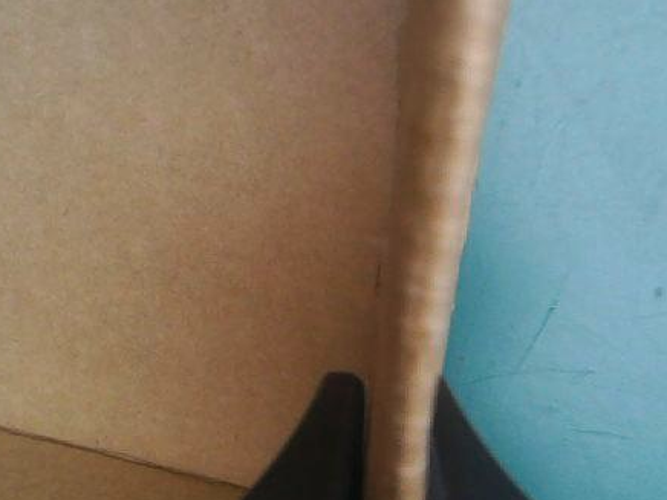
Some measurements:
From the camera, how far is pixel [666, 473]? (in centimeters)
26.6

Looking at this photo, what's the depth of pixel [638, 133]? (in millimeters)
261

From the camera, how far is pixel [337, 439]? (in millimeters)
96

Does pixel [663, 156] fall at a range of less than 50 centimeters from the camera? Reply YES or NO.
YES

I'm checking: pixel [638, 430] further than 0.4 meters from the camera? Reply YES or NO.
NO

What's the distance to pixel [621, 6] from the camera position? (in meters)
0.259

